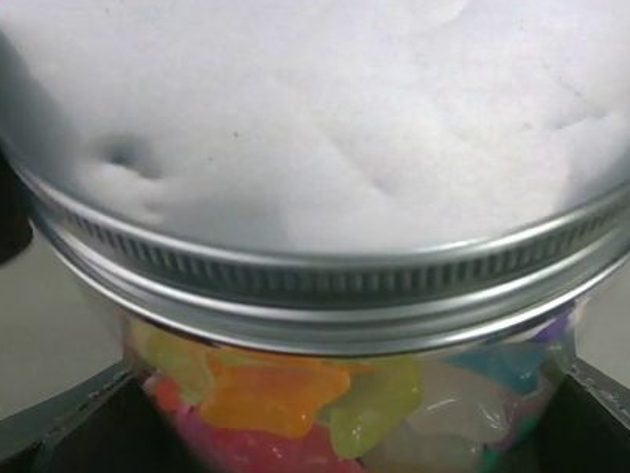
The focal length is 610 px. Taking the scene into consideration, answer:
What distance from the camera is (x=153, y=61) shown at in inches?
2.58

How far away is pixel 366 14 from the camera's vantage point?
69 mm

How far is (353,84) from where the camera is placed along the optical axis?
0.062m

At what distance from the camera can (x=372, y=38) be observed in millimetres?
66

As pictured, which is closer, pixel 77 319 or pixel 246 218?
pixel 246 218

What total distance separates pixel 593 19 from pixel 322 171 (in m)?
0.037

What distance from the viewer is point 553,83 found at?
0.061m

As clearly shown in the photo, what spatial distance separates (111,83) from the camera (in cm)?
6.4

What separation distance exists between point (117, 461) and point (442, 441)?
0.060 m

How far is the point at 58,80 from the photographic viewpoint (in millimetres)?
65

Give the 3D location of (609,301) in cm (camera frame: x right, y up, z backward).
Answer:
(8.0, -1.7, -16.0)

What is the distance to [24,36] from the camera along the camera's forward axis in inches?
2.75

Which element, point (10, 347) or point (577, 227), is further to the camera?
point (10, 347)

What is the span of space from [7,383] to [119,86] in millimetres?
119

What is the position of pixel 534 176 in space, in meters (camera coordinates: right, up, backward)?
(0.019, 0.005, -0.053)

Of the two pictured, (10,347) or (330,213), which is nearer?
(330,213)

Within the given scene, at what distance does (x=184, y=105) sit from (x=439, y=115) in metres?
0.025

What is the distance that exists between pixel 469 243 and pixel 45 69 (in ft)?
0.156

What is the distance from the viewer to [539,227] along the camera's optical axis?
5.1 cm

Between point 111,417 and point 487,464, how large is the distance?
66 mm

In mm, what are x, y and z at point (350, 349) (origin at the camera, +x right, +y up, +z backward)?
(3, -11, -57)
